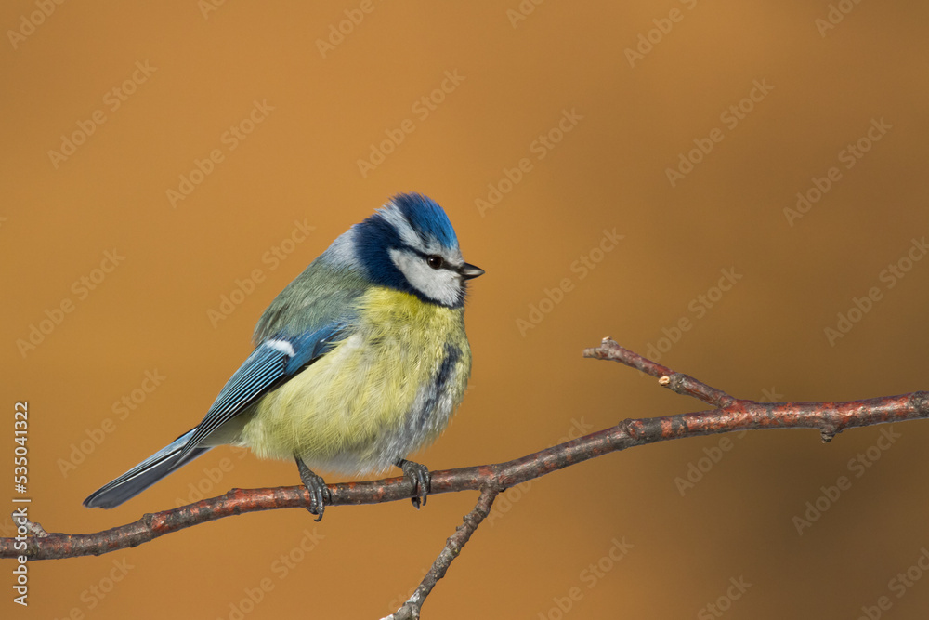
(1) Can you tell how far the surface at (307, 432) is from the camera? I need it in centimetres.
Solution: 25.9cm
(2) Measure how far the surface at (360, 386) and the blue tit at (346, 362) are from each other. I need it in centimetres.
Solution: 0.7cm
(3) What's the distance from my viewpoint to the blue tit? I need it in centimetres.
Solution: 25.8cm
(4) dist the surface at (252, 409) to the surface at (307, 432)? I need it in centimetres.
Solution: 2.0cm
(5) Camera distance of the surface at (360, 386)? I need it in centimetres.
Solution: 25.7cm
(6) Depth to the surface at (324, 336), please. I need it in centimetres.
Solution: 26.5cm
